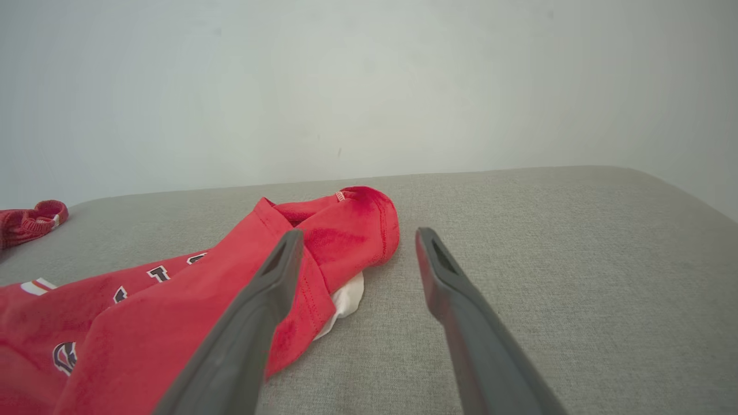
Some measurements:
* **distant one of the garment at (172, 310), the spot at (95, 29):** the spot at (95, 29)
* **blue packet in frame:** no
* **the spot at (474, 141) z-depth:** 55.3 centimetres
